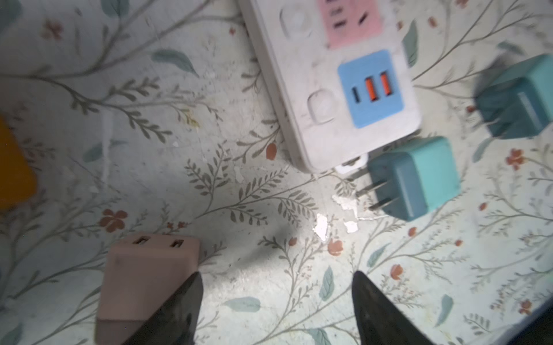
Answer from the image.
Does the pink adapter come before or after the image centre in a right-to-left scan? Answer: after
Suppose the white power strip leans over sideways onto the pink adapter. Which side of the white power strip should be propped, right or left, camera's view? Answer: left
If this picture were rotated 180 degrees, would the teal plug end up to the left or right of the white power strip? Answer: left
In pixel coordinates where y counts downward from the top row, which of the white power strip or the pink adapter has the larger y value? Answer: the pink adapter
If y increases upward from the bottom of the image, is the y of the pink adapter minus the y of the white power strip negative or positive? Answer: negative
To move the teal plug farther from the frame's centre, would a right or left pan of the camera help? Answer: left
